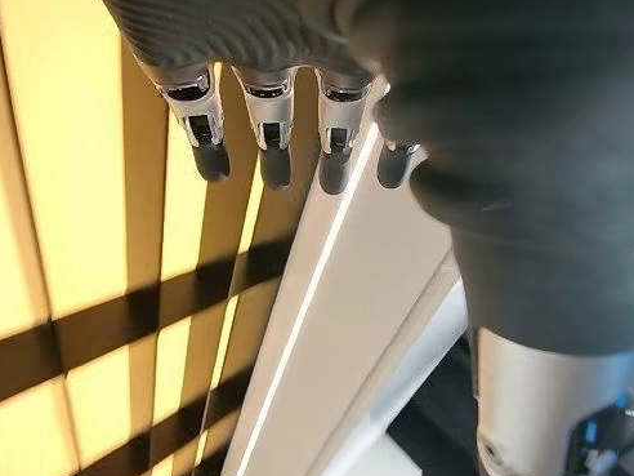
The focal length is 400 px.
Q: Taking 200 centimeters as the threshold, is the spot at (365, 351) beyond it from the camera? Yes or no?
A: No
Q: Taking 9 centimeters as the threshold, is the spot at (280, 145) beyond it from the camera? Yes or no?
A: Yes
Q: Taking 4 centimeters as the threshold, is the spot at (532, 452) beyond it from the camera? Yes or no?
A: Yes
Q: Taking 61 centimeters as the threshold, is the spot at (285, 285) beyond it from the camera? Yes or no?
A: Yes
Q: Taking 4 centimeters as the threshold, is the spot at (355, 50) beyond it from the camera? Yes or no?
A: Yes
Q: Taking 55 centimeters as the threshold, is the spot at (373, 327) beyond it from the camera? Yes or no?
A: Yes
